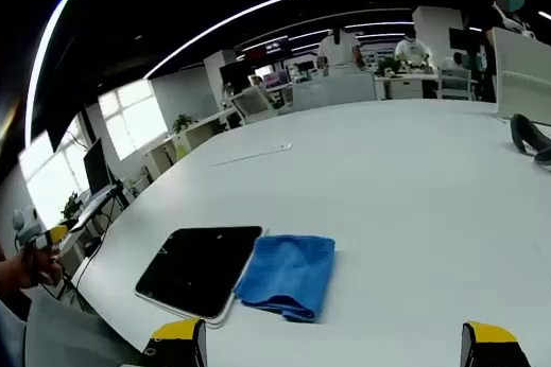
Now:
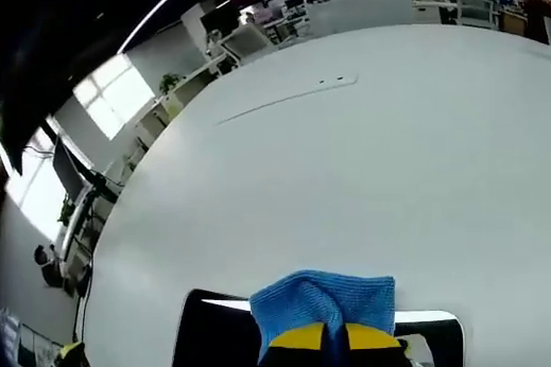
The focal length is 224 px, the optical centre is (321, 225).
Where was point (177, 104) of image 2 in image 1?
[186, 145]
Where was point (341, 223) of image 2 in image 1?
[241, 205]
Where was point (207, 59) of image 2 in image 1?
[220, 109]
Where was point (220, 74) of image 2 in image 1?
[228, 126]
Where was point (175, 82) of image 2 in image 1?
[188, 123]
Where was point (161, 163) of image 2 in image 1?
[171, 184]
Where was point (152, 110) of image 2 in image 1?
[163, 145]
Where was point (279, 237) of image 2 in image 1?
[218, 210]
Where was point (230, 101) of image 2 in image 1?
[222, 153]
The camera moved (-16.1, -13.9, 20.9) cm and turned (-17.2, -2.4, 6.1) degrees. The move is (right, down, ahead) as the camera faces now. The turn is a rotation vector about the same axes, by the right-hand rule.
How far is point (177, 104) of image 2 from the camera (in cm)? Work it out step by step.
Match in image 1: (186, 145)
Lens distortion: too large to triangulate
Depth ≈ 270.0 cm
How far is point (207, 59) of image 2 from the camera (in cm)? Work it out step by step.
Match in image 1: (220, 109)
Lens distortion: too large to triangulate
Depth ≈ 310.6 cm
